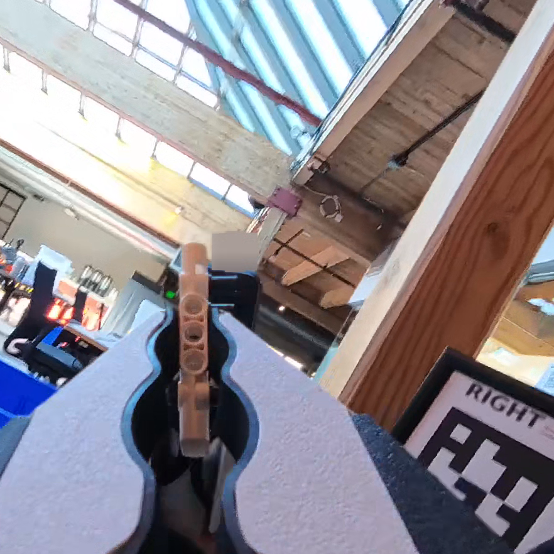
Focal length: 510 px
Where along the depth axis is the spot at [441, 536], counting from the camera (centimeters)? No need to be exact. 7 centimeters
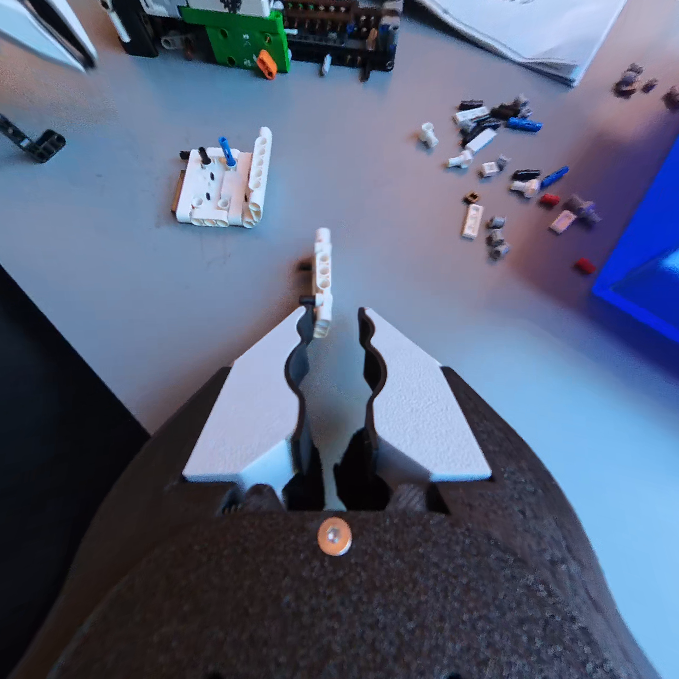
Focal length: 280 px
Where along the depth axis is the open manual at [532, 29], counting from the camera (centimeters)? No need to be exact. 24 centimeters
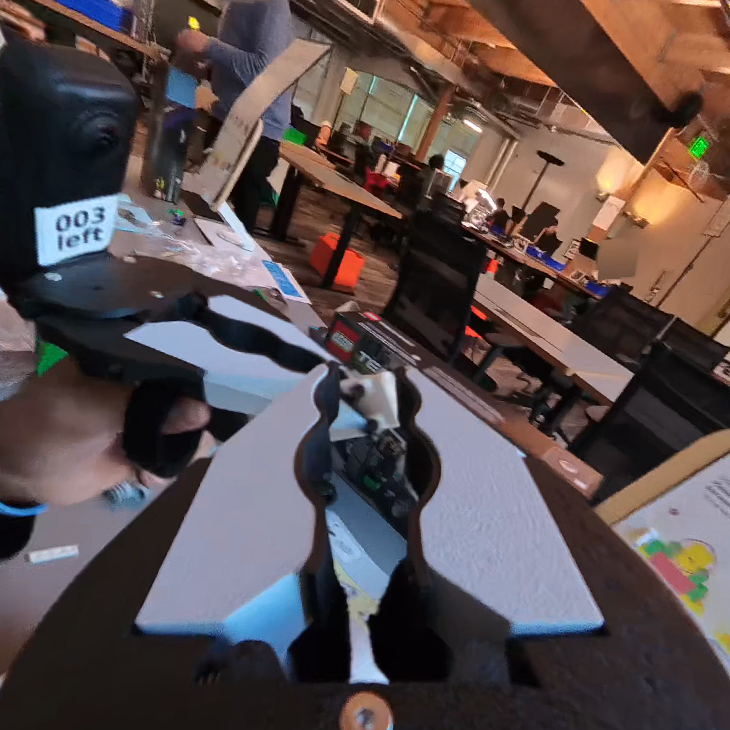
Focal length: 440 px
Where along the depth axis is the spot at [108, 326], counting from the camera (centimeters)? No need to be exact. 19 centimeters
